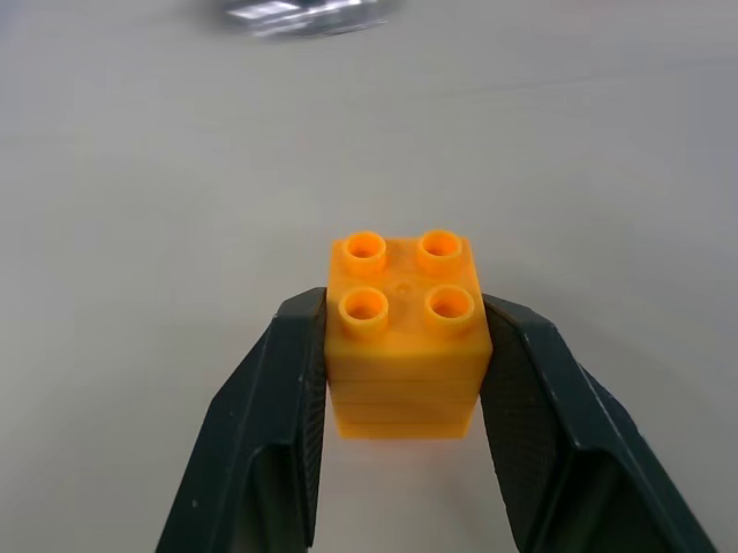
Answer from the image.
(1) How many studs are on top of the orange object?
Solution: Four studs
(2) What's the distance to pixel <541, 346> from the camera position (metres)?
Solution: 0.070
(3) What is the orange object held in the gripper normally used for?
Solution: It is a toy used for building things by snapping pieces together.
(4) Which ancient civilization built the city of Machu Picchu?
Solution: The Inca civilization built Machu Picchu.
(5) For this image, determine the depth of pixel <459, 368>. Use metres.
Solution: 0.084
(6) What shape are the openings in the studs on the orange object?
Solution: Round
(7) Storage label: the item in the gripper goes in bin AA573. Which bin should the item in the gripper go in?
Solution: It should go in bin AA573.
